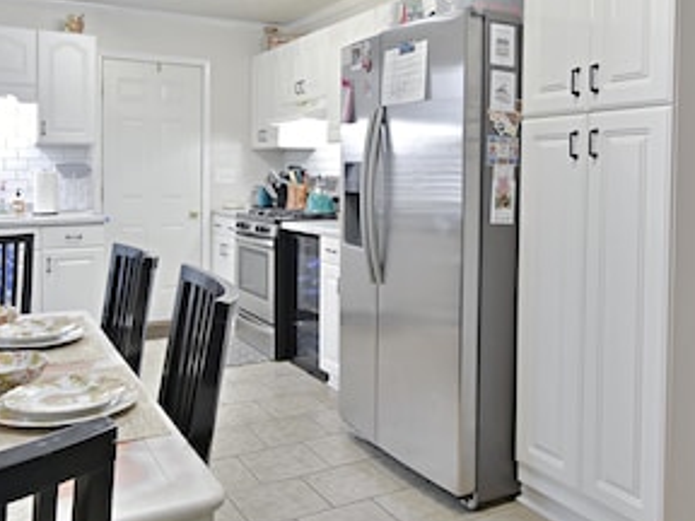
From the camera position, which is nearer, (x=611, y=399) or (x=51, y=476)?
(x=51, y=476)

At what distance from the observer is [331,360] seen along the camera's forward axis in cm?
410

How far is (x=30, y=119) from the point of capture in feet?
16.8

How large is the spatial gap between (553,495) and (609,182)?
112 centimetres

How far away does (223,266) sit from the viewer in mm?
5595

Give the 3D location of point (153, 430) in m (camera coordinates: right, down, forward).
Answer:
(-0.35, 0.30, 1.35)

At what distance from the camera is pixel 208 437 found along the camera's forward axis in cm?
158

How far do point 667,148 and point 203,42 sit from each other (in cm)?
443

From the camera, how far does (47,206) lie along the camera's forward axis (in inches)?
199

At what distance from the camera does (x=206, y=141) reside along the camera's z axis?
5.77 meters

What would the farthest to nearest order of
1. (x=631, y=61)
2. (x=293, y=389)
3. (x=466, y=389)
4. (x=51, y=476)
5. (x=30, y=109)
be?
1. (x=30, y=109)
2. (x=293, y=389)
3. (x=466, y=389)
4. (x=631, y=61)
5. (x=51, y=476)

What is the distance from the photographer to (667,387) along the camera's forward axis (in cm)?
209

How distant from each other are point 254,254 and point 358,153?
6.18 ft

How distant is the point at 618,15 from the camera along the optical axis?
2.12 metres

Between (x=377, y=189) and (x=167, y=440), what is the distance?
1.80 meters

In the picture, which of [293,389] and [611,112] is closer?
[611,112]

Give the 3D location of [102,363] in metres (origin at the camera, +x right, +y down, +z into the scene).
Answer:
(-0.59, 0.24, 1.81)

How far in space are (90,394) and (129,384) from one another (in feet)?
0.50

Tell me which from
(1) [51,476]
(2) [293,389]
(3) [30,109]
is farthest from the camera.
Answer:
(3) [30,109]

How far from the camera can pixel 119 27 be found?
5345mm

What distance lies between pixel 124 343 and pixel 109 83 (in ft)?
11.8

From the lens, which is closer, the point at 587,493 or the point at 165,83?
the point at 587,493

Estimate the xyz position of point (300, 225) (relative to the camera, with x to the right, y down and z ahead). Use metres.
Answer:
(-0.28, -0.23, 4.35)
